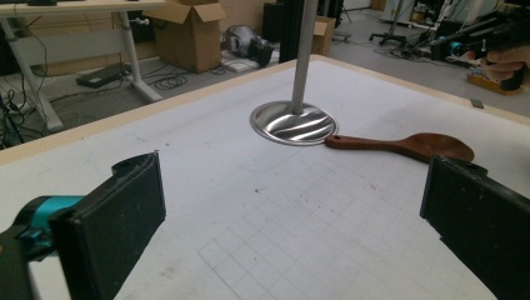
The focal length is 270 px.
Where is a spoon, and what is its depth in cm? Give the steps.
Location: (405, 146)
Opposite edges: (331, 148), (470, 148)
Size in pixels = 470 - 331 = 139 px
Physical size ≈ 21.4 cm
Depth = focal length · physical size / size in pixels = 270 · 21.4 / 139 = 41.6 cm
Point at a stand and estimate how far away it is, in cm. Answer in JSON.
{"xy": [294, 123], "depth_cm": 45.1}
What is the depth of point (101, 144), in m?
0.383
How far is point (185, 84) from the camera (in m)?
2.125
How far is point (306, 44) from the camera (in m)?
0.387
